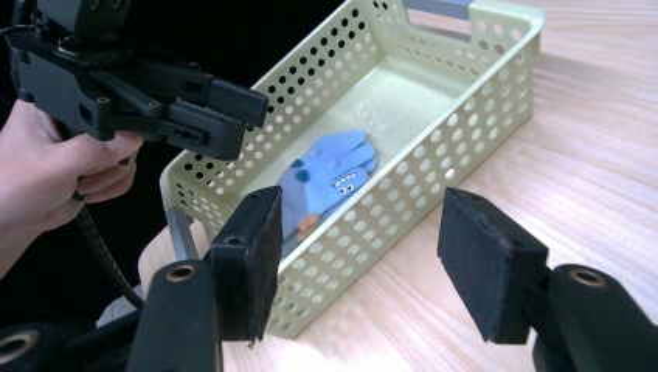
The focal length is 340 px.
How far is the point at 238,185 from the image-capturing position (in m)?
0.390

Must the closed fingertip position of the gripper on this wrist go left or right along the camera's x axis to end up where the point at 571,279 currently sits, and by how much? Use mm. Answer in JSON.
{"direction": "right", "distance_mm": 38}

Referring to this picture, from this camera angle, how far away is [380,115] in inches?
13.93

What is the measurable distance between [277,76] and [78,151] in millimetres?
200

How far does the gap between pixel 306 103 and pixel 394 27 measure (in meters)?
0.123

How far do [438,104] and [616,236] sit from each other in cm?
17.7

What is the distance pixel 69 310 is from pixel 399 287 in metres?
1.422

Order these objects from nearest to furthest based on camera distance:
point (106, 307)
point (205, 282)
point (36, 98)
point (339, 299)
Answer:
point (205, 282), point (36, 98), point (339, 299), point (106, 307)

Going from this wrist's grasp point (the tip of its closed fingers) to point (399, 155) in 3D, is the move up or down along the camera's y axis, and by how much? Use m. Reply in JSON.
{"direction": "up", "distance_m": 0.025}

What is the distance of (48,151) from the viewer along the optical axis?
20.7cm

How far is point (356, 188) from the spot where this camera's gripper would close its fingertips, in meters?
0.187

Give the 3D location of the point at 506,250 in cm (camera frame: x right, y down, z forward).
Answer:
(3.7, 1.3, 6.9)

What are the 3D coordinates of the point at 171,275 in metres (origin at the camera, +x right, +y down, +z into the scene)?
(-0.031, 0.018, 0.067)

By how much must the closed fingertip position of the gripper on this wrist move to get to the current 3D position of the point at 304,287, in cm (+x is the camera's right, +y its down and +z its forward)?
(-2.5, 6.3, 11.9)

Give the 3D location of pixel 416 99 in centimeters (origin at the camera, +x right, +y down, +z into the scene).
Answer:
(8.9, -8.7, 34.0)

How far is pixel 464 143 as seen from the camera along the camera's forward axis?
23.7cm

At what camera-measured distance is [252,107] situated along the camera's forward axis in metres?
0.242

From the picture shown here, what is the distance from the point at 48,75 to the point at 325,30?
0.823 feet

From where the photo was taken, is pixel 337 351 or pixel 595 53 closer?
pixel 337 351

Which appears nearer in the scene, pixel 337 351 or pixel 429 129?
pixel 429 129

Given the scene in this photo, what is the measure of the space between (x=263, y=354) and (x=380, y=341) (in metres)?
0.102

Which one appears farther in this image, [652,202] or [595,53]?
[595,53]

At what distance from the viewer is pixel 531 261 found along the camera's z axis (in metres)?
0.068

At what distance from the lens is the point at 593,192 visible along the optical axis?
217 mm

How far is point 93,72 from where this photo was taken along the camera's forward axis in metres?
0.187

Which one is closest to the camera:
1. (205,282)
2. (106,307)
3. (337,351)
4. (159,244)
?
(205,282)

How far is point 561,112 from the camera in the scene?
0.258 meters
